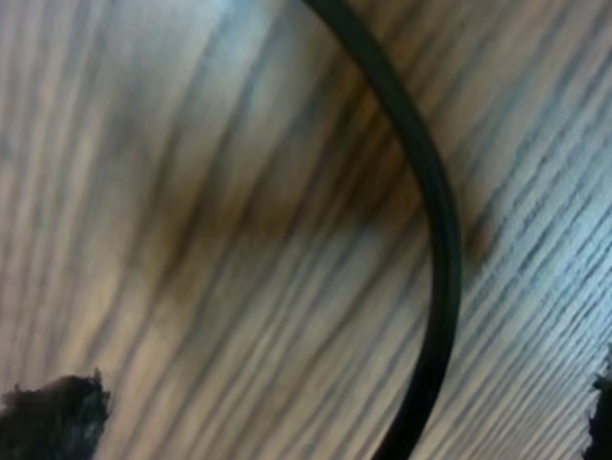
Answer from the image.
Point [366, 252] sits 120 millimeters from the camera.
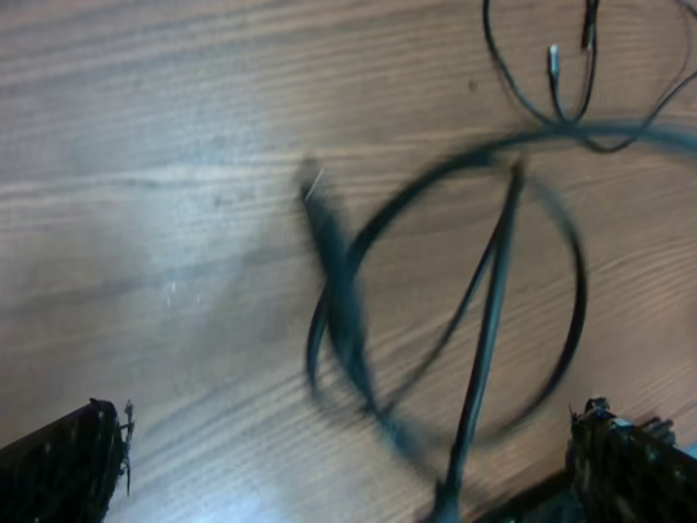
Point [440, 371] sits 431 millimeters from the camera.
